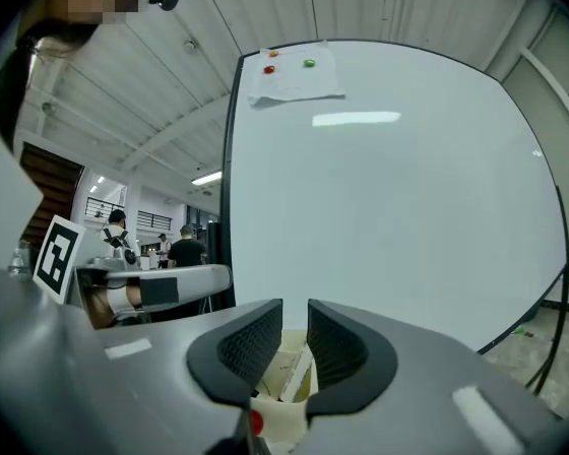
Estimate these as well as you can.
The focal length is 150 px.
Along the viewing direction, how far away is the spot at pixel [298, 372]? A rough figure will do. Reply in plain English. The spot at pixel [298, 372] sits 5 inches from the camera.
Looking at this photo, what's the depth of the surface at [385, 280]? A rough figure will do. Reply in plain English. The depth of the surface at [385, 280] is 7 inches.
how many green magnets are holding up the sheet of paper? just one
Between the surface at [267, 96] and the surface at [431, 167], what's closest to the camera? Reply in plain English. Between the surface at [431, 167] and the surface at [267, 96], the nearer to the camera turns out to be the surface at [431, 167].
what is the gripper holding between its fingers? nothing that i can see
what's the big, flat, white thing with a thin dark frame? it's a whiteboard.
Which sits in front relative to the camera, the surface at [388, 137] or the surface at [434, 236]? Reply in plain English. Of the two, the surface at [388, 137] and the surface at [434, 236], the one nearest the camera is the surface at [434, 236].
